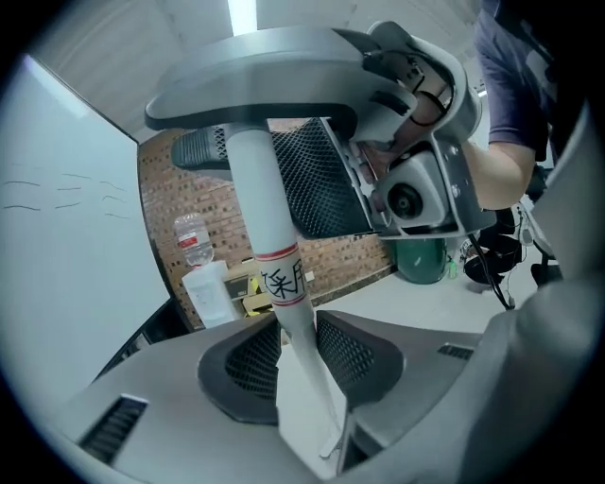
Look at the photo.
> please estimate depth for the spot at (321, 247)
I need it in meters. Leave out the unit.
1.51
> please estimate depth for the spot at (343, 290)
I need it in meters. Leave out the unit.
1.59
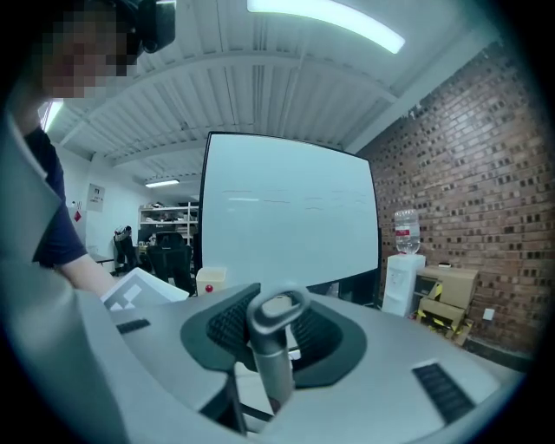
> please estimate depth for the whiteboard at (286, 217)
I need it in meters. Leave out the unit.
0.69
> please estimate depth for the spot at (219, 262)
I need it in meters. Leave out the unit.
0.59
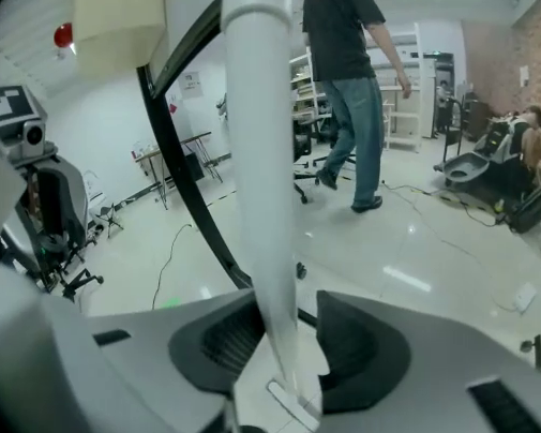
> please estimate depth for the spot at (380, 275)
I need it in meters. Leave out the unit.
0.68
> please estimate depth for the spot at (180, 223)
I need it in meters. Leave out the unit.
1.62
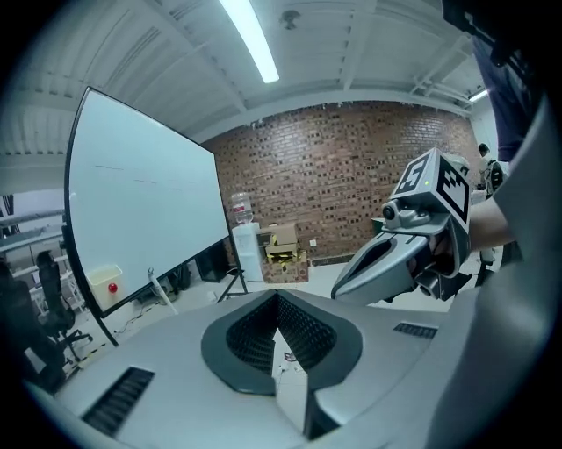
> please estimate depth for the spot at (291, 181)
I need it in meters. Leave out the unit.
1.90
> please estimate depth for the brick wall at (351, 167)
I need it in meters. Leave out the unit.
1.70
